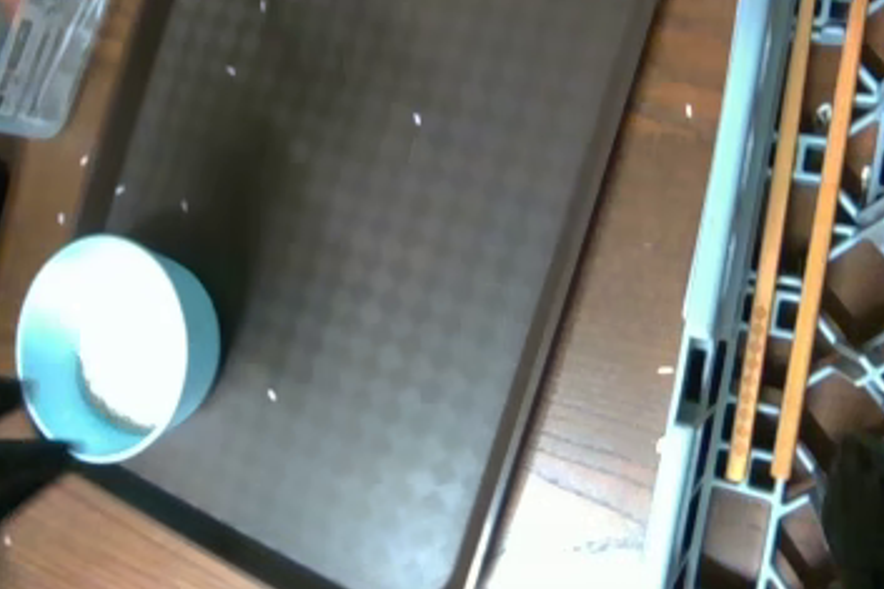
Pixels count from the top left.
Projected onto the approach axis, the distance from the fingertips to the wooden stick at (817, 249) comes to 8.7 in.
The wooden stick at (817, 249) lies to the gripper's right.
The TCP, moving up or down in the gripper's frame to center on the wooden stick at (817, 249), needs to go 3.2 in down.
